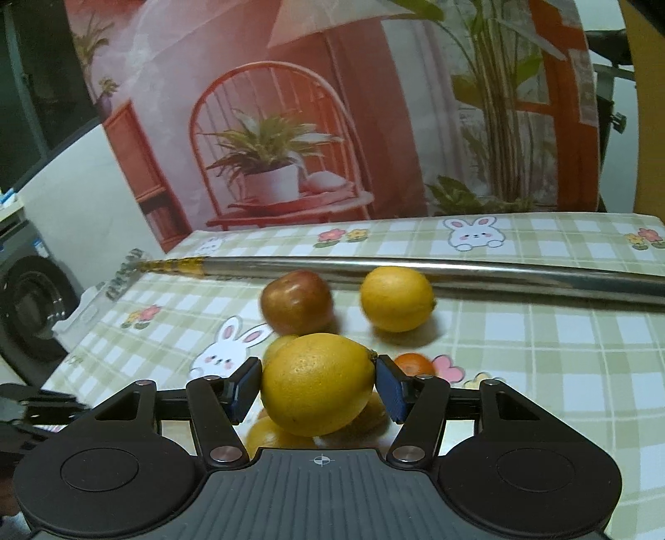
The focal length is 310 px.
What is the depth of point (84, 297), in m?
1.117
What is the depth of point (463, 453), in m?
0.053
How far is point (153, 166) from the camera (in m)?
0.744
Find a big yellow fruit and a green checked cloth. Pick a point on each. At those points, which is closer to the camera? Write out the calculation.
Big yellow fruit: at (317, 383), depth ≈ 12.0 cm
Green checked cloth: at (541, 353), depth ≈ 19.1 cm
Depths: 12.0 < 19.1
Closer: big yellow fruit
